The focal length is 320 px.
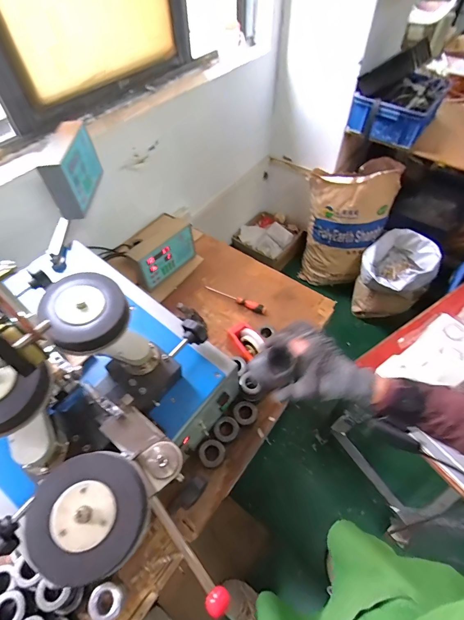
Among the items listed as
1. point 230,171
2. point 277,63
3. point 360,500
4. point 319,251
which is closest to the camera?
point 360,500

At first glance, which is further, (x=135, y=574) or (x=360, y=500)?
(x=360, y=500)

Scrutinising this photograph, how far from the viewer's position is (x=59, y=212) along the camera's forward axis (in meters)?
0.83

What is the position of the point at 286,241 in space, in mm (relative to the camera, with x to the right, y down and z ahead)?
(307, -385, 1830)

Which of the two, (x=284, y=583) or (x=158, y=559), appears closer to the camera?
(x=158, y=559)

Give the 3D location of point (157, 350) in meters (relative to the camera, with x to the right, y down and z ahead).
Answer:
(-0.150, 0.080, 0.651)

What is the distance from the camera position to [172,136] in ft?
3.84

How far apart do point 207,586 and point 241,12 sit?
1773 millimetres

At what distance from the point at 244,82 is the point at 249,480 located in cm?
173.6

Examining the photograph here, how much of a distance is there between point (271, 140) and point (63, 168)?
1.23 meters

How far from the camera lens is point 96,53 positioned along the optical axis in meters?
1.13

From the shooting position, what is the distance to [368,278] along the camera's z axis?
5.059 feet

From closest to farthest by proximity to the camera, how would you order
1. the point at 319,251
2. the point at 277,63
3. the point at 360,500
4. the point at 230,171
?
1. the point at 360,500
2. the point at 277,63
3. the point at 319,251
4. the point at 230,171

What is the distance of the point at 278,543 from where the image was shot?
121.4cm

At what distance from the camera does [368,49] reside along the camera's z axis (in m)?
1.20

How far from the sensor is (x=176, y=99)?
116.0cm

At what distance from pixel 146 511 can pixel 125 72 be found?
3.928 feet

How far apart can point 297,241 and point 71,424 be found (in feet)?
4.76

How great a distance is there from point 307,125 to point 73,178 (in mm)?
1166

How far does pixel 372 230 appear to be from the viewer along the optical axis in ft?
5.08

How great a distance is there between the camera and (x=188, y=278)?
111.8cm

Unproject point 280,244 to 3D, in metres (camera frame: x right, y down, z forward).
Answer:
(0.275, -0.371, 1.849)

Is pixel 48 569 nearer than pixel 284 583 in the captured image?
Yes
